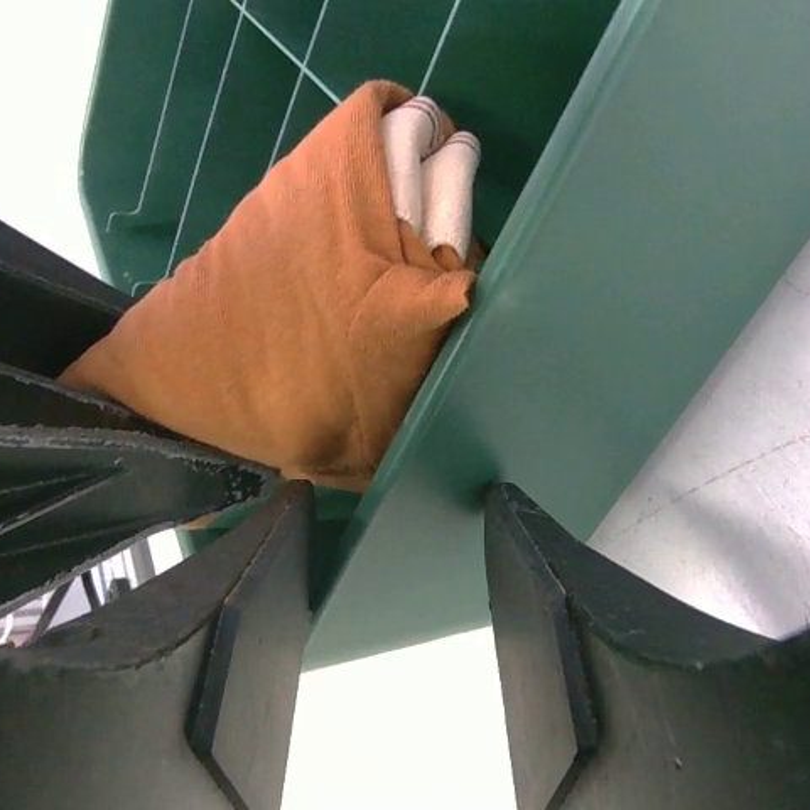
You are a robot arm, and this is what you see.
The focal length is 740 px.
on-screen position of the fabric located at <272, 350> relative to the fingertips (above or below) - Above.
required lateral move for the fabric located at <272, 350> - Left.
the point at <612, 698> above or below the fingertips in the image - Below.
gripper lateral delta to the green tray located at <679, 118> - Right by 4.1 centimeters.
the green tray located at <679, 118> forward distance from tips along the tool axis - 1.5 centimeters.
